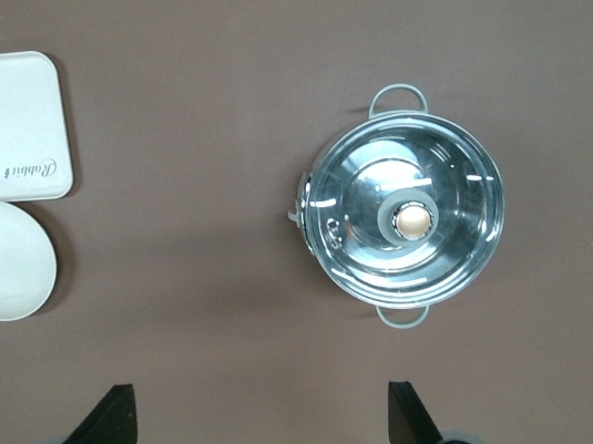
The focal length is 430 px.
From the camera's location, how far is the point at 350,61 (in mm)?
629

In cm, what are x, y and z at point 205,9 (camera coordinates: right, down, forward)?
(-13.2, -30.8, 62.6)

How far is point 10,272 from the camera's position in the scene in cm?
69.1

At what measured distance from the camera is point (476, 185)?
547mm

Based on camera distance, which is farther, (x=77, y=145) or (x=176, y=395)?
(x=176, y=395)

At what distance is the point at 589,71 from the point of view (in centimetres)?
61.8

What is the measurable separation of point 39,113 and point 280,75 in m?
0.38

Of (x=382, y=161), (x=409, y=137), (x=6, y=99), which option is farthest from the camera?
(x=6, y=99)

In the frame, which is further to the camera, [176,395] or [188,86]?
[176,395]

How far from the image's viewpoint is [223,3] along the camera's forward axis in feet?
2.05

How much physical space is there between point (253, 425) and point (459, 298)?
1.328 feet

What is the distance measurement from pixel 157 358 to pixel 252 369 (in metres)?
0.16

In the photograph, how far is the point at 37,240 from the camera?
679 millimetres

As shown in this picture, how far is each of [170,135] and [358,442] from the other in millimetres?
593

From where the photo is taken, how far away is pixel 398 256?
2.013 ft

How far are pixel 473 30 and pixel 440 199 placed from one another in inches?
9.73

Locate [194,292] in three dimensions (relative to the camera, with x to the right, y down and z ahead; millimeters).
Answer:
(-165, 115, 690)

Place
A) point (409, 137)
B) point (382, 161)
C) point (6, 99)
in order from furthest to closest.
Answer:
point (6, 99), point (382, 161), point (409, 137)

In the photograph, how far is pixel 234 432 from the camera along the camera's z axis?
0.72 m

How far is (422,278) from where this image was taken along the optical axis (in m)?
0.58

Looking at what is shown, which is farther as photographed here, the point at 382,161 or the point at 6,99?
the point at 6,99

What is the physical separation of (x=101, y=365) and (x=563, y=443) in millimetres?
788

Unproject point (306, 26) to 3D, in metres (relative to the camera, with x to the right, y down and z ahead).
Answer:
(0.014, -0.282, 0.624)
